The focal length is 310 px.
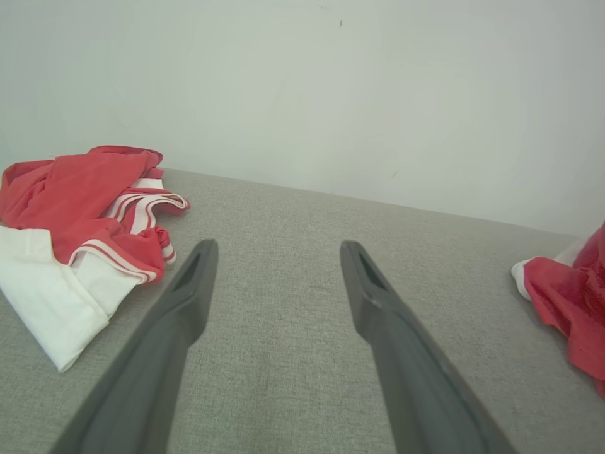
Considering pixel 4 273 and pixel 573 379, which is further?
pixel 573 379

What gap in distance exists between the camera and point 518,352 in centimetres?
26.0

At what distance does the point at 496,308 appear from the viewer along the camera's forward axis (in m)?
0.30

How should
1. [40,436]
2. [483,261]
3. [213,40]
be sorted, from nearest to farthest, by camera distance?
1. [40,436]
2. [483,261]
3. [213,40]

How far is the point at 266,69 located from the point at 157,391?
615 mm

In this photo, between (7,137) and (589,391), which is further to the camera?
(7,137)

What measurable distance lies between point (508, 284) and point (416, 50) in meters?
0.45

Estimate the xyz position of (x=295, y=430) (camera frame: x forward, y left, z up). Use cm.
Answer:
(17.5, 0.3, -12.0)

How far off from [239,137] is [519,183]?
2.011 feet

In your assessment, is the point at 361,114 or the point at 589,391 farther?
the point at 361,114

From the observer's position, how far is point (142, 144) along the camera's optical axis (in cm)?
62.3

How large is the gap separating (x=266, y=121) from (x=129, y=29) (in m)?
0.29

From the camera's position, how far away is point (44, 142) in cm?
60.6

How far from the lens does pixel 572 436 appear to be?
0.21 meters

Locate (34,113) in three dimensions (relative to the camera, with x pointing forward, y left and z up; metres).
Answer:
(0.578, 0.553, 0.237)

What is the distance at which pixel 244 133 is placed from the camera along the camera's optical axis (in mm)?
627

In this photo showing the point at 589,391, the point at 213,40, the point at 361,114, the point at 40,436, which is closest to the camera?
the point at 40,436

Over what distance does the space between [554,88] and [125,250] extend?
0.79 meters

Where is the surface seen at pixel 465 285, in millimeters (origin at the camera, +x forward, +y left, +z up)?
(325, -164, -59)

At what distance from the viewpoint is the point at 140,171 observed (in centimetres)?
36.7

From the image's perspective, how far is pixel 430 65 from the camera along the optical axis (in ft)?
1.96

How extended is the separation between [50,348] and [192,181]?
0.30 m

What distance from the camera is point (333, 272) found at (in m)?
0.30
